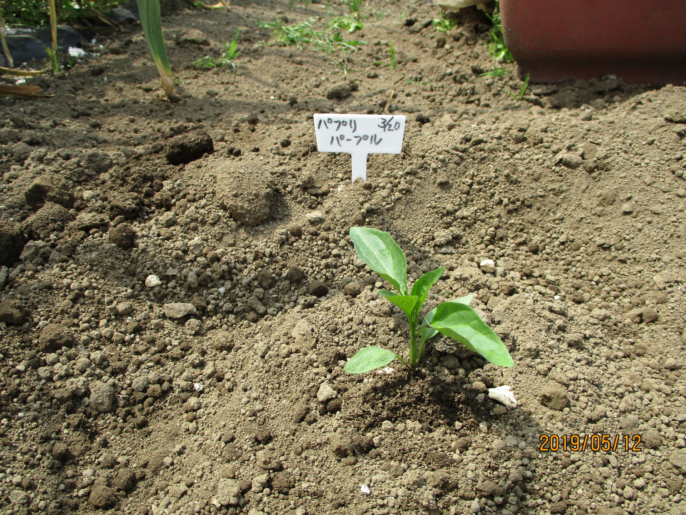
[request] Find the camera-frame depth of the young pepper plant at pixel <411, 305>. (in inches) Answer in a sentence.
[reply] In camera coordinates, the young pepper plant at pixel <411, 305> has a depth of 15.3 inches.
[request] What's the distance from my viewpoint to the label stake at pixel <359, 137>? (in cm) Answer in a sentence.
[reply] Along the camera's viewing axis, the label stake at pixel <359, 137> is 51.4 centimetres out.
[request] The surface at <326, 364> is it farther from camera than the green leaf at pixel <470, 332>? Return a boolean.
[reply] true
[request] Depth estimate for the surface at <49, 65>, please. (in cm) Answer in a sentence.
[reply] Relative to the camera, the surface at <49, 65> sits at a depth of 70.2 centimetres.
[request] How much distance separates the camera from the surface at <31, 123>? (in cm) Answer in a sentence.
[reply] The estimated depth of the surface at <31, 123> from the camera is 59.8 centimetres.
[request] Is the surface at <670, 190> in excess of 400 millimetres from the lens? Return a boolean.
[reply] true
